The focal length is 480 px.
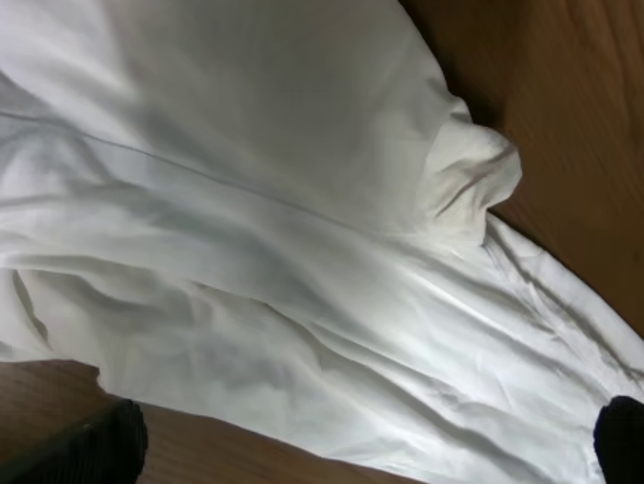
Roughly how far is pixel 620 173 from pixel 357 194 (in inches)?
7.02

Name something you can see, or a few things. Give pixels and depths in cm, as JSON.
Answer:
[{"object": "shirt", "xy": [266, 207], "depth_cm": 22.1}]

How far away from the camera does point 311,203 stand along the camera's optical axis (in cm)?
22.6

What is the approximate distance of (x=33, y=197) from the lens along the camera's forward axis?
0.191m

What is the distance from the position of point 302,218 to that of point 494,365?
0.167m

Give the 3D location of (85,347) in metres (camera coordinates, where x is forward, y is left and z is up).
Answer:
(0.221, 0.103, -0.046)

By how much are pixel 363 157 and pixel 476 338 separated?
0.140 meters

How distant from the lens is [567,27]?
0.766ft

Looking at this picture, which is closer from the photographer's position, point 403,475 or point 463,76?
point 463,76

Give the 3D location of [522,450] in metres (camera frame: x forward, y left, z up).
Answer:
(0.355, -0.155, -0.162)

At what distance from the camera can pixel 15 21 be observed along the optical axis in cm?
16.9

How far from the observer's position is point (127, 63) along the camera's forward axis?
0.183 m

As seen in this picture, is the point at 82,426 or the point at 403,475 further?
the point at 403,475

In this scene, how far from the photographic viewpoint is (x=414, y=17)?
0.209 m

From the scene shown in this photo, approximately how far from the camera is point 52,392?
22.4 cm

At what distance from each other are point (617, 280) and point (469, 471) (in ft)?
0.581

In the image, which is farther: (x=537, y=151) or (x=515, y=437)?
(x=515, y=437)

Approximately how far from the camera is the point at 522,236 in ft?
0.914
